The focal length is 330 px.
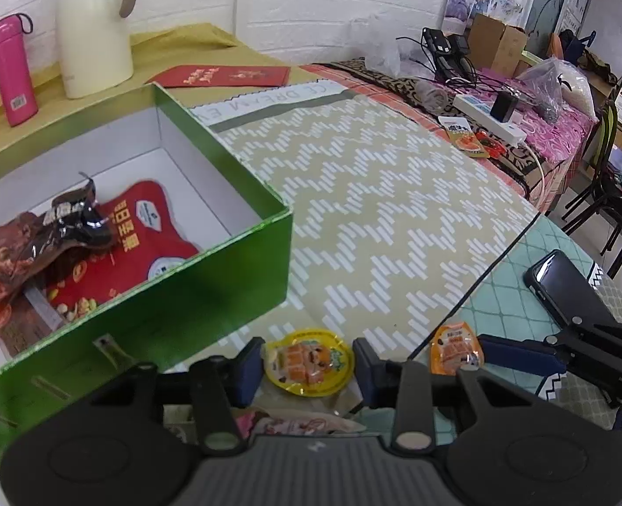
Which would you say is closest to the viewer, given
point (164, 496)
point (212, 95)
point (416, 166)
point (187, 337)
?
point (164, 496)

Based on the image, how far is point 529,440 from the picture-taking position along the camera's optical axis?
0.162 ft

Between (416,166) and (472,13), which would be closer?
(416,166)

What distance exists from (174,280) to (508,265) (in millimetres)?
237

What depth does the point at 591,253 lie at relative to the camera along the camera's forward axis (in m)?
1.307

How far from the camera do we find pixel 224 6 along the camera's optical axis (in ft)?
1.768

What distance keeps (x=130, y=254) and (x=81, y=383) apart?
0.085 metres

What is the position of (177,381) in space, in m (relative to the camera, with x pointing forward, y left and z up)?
(0.087, 0.040, -0.038)

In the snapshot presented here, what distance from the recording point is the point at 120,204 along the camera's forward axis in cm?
20.5

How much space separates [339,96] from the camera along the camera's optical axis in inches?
15.68

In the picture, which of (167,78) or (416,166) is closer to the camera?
(416,166)

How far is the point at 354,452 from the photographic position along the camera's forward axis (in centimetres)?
5.6

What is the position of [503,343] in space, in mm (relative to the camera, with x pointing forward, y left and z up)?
(159, -110, -51)

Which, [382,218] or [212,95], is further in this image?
[212,95]

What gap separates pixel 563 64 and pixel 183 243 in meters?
1.983

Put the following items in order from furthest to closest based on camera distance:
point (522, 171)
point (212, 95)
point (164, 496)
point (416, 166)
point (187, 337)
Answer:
point (522, 171) > point (212, 95) > point (416, 166) > point (187, 337) > point (164, 496)

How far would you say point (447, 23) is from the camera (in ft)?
3.206

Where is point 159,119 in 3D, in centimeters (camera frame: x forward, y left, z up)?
(25.8, 13.9, 12.2)

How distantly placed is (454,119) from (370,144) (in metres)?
0.389

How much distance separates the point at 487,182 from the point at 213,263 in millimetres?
296

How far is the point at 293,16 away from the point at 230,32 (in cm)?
17.1

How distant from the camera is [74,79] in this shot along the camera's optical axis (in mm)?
370

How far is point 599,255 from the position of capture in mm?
1311
